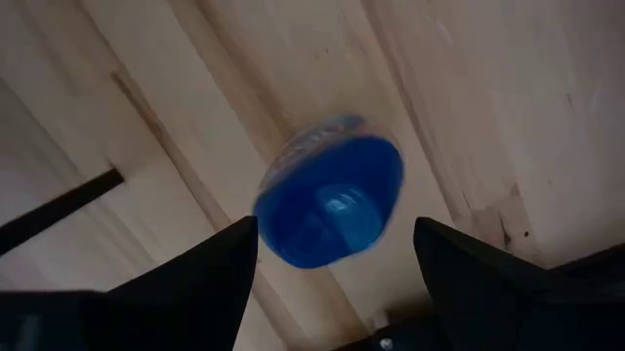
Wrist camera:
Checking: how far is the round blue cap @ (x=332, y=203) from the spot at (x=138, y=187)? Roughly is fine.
160 mm
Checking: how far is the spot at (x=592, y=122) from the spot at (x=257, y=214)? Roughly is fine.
204 mm
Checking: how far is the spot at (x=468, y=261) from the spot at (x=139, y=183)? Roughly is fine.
205 mm
